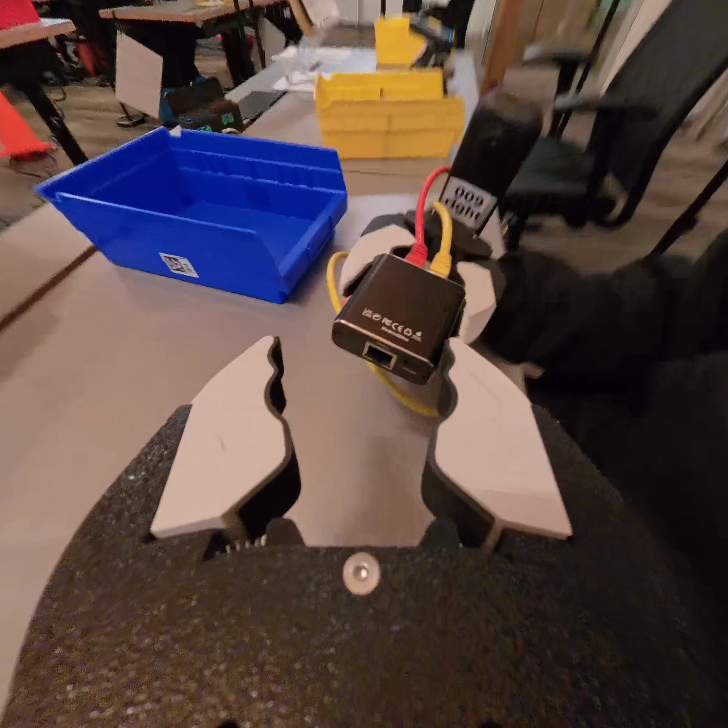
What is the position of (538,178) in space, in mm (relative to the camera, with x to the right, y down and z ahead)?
(596, -633, 1043)

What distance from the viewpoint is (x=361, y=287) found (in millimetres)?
152

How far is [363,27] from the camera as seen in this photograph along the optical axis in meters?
3.981

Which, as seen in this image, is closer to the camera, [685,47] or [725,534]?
[725,534]

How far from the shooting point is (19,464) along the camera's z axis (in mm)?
260

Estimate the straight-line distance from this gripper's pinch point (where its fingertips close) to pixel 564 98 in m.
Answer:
1.087

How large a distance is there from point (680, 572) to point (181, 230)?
1.647 feet

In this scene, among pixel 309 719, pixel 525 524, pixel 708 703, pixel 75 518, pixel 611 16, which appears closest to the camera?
pixel 309 719

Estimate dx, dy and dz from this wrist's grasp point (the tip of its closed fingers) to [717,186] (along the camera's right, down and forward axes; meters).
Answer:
(0.849, -0.415, 0.590)

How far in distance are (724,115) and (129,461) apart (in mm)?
4475

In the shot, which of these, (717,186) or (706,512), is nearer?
(706,512)

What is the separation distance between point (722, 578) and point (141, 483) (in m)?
0.308

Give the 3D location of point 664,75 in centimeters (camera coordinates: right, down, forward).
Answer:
(87.1, -83.5, 88.5)

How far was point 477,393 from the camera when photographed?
0.093 metres

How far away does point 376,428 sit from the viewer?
0.284 meters

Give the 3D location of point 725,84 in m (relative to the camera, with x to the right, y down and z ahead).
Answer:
(2.930, -2.266, 2.478)

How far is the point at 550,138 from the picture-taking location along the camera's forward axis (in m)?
1.258

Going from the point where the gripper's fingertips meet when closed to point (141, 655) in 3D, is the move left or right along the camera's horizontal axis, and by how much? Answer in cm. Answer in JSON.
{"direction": "left", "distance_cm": 2.9}

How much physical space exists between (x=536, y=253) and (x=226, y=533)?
357mm

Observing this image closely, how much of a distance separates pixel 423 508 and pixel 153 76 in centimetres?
369.3

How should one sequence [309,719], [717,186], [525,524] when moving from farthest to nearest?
[717,186], [525,524], [309,719]

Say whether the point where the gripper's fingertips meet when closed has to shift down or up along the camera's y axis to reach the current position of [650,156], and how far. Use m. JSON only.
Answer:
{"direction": "up", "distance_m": 0.586}

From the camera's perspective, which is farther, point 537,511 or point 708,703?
point 708,703

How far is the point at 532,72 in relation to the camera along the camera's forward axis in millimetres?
4013

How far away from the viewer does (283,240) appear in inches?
18.08

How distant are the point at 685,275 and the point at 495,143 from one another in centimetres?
25.9

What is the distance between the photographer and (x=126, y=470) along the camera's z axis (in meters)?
0.070
